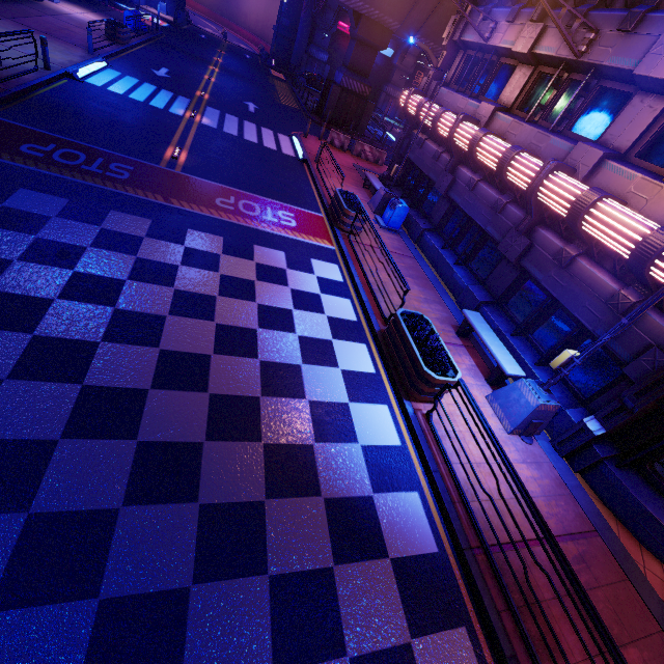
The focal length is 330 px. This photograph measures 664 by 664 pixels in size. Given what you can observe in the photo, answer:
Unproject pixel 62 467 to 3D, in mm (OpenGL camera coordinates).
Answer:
(-3434, -1727, -4234)

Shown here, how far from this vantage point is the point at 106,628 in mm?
3396

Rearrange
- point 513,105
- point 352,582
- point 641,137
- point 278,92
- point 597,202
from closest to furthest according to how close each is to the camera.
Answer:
point 352,582 → point 597,202 → point 641,137 → point 513,105 → point 278,92

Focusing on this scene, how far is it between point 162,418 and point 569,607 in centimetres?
701

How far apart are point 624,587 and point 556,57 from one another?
13.2 metres

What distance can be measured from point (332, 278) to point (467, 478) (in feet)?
21.4

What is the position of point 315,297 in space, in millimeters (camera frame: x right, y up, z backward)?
(-444, 959, -9156)

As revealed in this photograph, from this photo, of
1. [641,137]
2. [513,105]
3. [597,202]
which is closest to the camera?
[597,202]

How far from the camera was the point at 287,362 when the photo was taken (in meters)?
7.00

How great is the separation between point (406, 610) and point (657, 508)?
232 inches

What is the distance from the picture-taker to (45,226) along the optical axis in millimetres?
7215

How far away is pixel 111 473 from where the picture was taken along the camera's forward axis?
438cm

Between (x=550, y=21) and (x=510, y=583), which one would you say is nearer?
(x=510, y=583)

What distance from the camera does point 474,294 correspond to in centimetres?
1110

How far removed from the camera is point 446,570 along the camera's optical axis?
16.8ft

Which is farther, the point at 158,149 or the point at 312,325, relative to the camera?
the point at 158,149

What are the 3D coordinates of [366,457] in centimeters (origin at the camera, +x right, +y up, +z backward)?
(63, -228, -604)

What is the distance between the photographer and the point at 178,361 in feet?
19.7

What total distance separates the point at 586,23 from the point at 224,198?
438 inches

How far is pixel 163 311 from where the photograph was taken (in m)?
6.73

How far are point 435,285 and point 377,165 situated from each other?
15.5m

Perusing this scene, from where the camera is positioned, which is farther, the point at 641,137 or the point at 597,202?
the point at 641,137

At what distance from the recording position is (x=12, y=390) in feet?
15.3
